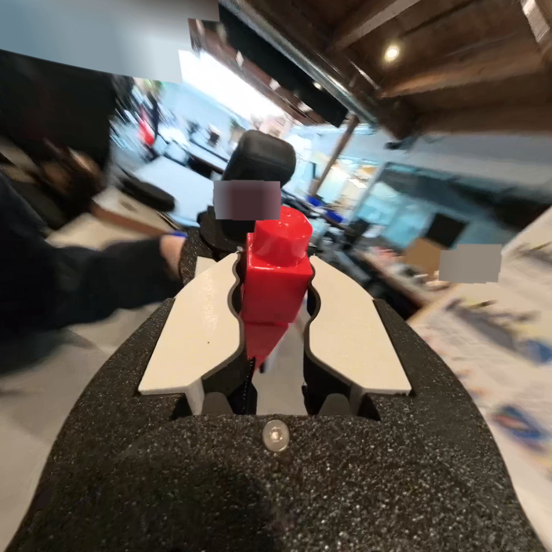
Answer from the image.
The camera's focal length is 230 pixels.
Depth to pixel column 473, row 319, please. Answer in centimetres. 35.4
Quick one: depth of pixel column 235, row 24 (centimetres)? 388.2
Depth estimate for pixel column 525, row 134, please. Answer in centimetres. 331.4
